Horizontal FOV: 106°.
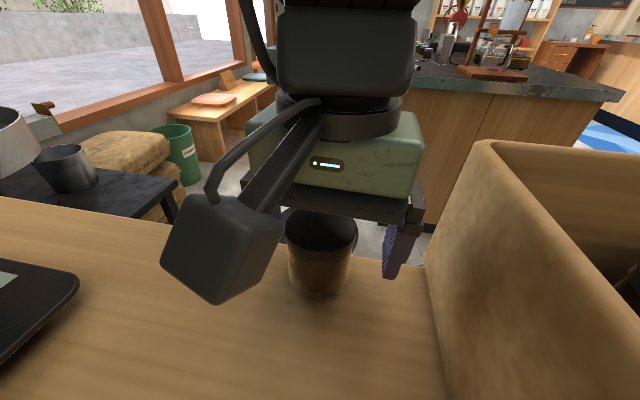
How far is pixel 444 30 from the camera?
5.933ft

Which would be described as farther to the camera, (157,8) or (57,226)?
(157,8)

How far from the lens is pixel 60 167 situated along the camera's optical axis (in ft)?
2.438

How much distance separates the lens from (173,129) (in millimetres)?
1839

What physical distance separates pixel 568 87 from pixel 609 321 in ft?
4.410

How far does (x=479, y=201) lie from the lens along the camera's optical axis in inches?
5.98

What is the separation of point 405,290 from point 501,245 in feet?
0.370

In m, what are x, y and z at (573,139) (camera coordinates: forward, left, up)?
(1.091, -1.141, 0.272)

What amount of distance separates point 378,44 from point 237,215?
9.1 cm

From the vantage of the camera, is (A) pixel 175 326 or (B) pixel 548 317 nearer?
(B) pixel 548 317

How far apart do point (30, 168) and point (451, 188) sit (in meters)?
1.867

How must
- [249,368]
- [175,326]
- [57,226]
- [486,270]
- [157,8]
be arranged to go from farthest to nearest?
1. [157,8]
2. [57,226]
3. [175,326]
4. [249,368]
5. [486,270]

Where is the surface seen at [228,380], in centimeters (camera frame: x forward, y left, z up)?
(16.2, 6.1, -12.1)

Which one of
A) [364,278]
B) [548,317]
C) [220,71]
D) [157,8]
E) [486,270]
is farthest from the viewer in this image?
[220,71]

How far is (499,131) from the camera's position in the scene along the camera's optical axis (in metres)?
1.125

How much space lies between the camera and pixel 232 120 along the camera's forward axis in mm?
2728

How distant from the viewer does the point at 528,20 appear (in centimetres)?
338.1

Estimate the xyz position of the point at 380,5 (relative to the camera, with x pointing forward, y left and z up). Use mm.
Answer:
(97, -24, 78)

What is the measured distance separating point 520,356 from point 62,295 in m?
0.294

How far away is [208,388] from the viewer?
0.158 m

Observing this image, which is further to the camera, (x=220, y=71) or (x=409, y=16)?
(x=220, y=71)

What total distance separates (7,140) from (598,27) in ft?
19.822

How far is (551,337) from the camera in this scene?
8.9 centimetres
